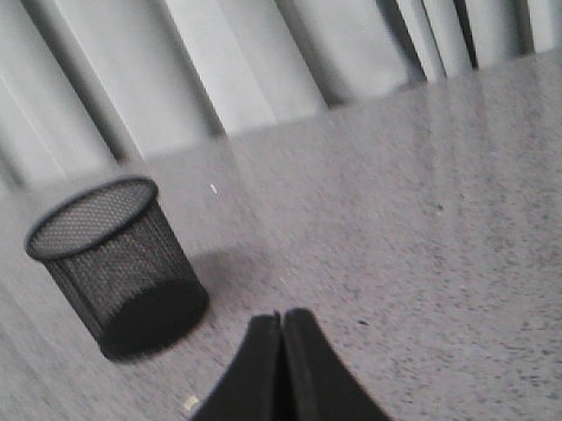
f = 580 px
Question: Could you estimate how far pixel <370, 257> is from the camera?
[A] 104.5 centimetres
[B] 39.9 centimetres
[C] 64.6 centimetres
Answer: B

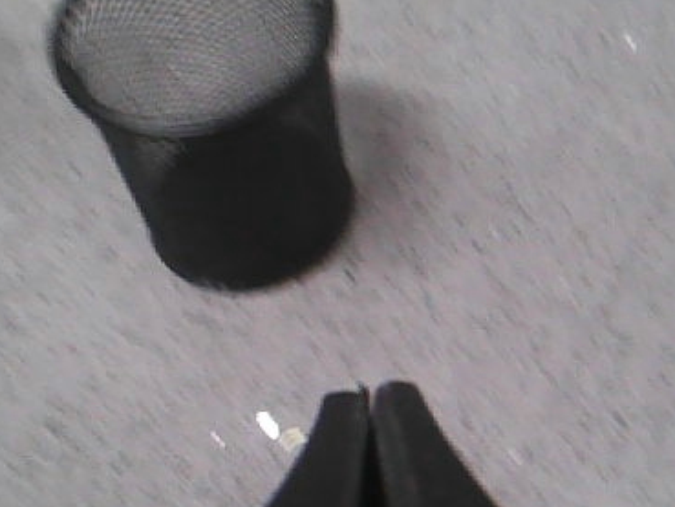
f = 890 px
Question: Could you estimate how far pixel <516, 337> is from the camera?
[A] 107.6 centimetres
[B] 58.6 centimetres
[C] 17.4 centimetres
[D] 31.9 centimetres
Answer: D

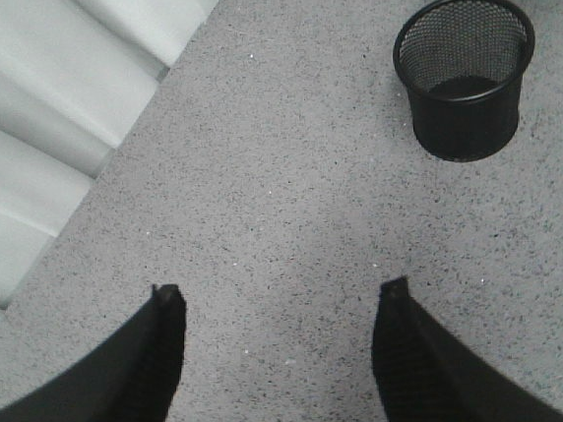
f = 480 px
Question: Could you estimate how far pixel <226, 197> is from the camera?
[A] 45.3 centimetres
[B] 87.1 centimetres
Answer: A

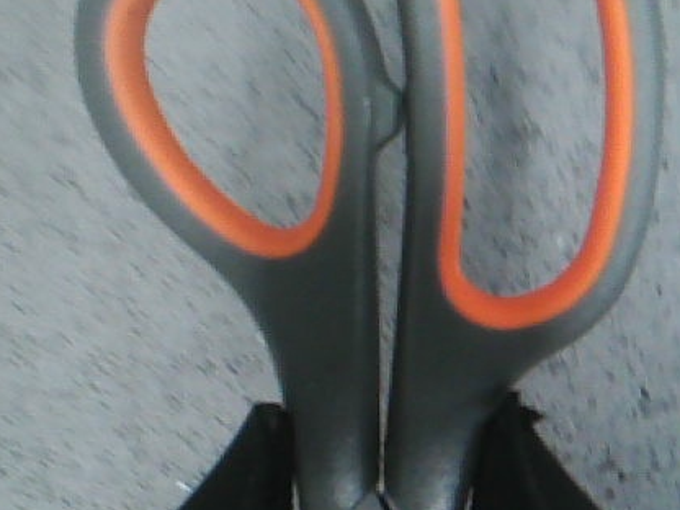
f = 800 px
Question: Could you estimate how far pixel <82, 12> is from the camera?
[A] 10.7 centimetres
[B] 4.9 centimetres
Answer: A

